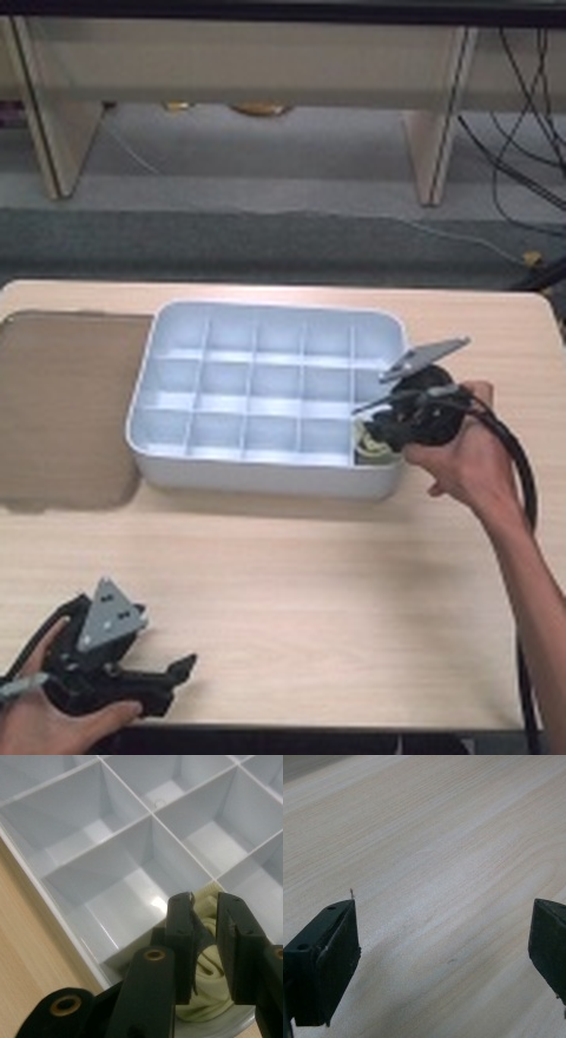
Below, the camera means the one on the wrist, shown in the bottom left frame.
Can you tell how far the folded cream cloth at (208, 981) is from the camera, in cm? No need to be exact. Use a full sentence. The distance between the lens and the folded cream cloth at (208, 981) is 10 centimeters.
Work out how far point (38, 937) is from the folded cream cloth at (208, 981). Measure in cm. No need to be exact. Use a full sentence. The distance from point (38, 937) to the folded cream cloth at (208, 981) is 14 centimeters.
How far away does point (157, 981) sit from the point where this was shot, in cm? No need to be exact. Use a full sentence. Point (157, 981) has a depth from the camera of 6 centimeters.
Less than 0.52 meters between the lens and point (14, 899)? Yes
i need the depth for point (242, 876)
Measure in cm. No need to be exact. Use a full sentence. The range from the camera to point (242, 876) is 18 centimeters.
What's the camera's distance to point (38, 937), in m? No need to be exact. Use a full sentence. From the viewpoint of this photo, point (38, 937) is 0.20 meters away.
